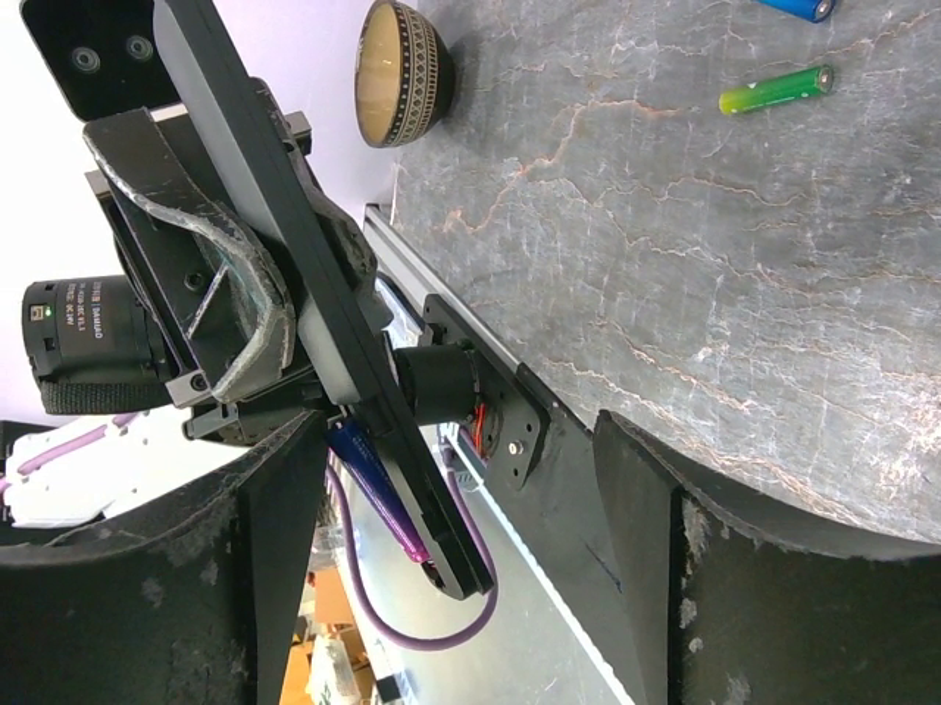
how much do we shift the wrist sideways to center the fingers on the green battery located at (815, 81)
(A) left by 0.13 metres
(B) right by 0.13 metres
-> B
After a 0.1 metres push forward along its pointing axis, is the end effector still shy of the green battery located at (815, 81)?
(A) No
(B) Yes
-> B
